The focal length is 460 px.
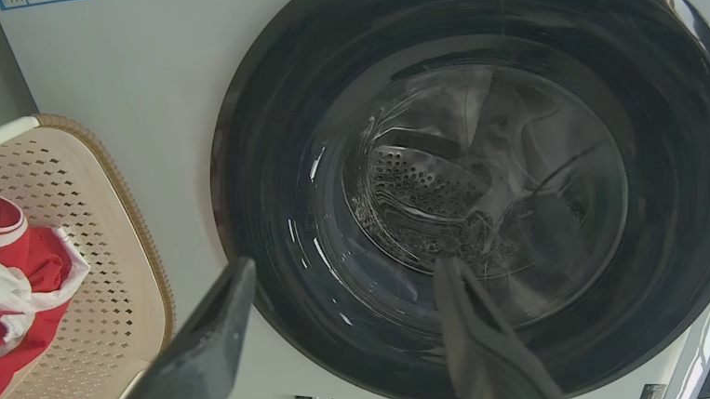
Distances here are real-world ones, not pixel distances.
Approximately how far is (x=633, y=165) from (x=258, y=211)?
13.57 inches

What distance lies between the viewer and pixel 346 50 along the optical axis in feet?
1.309

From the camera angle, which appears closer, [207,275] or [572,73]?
[572,73]

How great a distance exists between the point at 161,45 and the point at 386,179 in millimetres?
256

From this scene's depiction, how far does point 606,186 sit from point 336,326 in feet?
1.042

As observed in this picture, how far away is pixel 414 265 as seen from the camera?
53.6 centimetres

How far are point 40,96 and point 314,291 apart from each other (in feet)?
1.171

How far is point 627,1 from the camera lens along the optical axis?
1.119ft

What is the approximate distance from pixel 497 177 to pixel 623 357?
0.229 meters

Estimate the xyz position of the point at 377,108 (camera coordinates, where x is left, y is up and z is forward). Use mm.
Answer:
(-22, 86, 448)

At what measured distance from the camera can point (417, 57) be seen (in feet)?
1.340

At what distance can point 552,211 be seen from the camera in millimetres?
464

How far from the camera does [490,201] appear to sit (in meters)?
0.487

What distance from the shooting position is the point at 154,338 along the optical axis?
48.8 cm

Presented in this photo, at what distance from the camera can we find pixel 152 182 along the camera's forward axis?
0.491 meters

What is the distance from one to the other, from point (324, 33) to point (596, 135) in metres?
0.251

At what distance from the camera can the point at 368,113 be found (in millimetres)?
451

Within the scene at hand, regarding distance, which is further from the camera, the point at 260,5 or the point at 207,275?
the point at 207,275

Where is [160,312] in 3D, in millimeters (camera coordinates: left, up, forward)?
(220, -127, 494)

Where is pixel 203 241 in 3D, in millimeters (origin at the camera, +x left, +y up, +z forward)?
(174, -48, 515)
